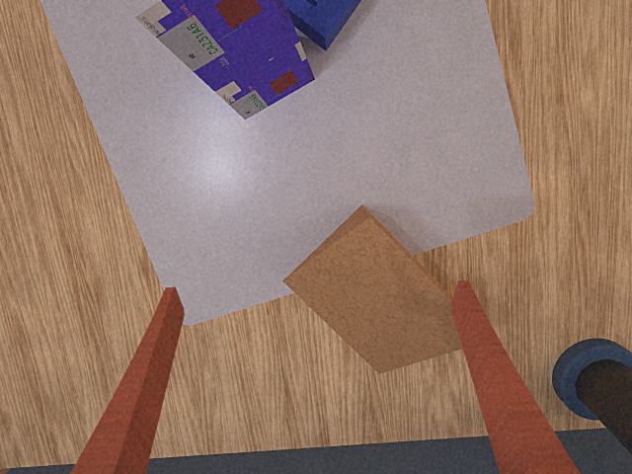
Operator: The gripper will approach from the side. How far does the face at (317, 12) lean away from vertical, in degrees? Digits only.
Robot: 90
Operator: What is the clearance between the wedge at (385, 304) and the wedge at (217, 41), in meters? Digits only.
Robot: 0.13
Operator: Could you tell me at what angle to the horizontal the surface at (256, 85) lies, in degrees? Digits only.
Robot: 76
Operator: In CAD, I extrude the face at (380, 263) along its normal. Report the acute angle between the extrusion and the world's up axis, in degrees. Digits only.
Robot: 37
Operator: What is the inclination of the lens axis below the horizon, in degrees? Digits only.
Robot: 78
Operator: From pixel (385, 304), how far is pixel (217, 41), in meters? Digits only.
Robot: 0.27
